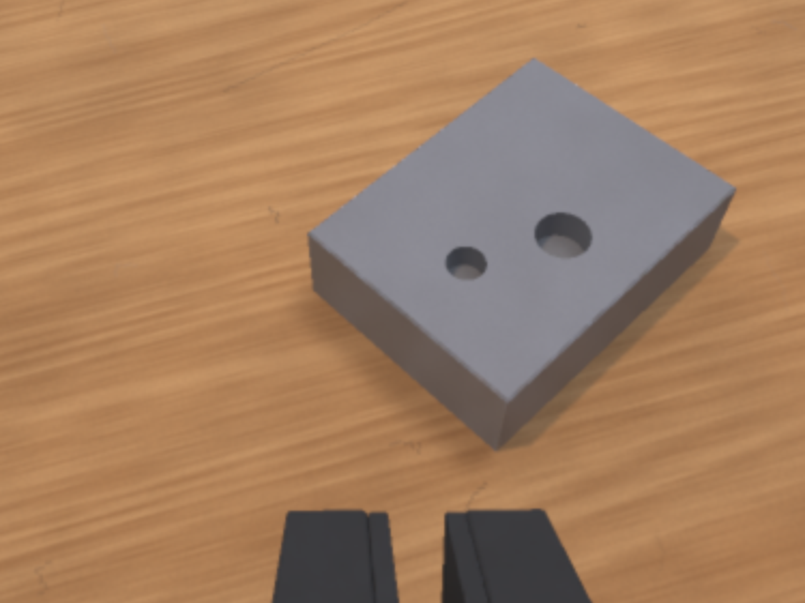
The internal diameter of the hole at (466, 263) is 0.8 cm.
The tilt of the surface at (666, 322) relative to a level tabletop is 0°.
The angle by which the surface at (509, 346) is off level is 0°.
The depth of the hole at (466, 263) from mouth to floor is 0.6 cm.
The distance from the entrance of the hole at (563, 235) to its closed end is 0.7 cm.
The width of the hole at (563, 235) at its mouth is 1.1 cm.
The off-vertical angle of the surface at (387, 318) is 0°.
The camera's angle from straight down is 32°.
